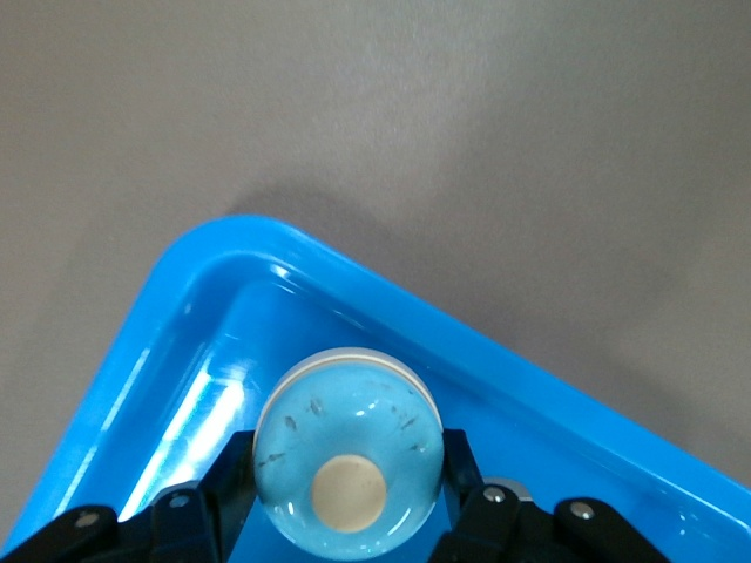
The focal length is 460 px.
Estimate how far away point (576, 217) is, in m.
0.186
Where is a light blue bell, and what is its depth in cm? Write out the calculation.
Pixel: (346, 450)
Edges: (252, 453), (442, 453)
Apparent size = 442 - 252 = 190 px
True size ~ 5.5 cm
Distance = focal length * true size / apparent size = 460 * 5.5 / 190 = 13.3 cm
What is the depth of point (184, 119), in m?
0.177
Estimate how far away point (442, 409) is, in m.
0.189
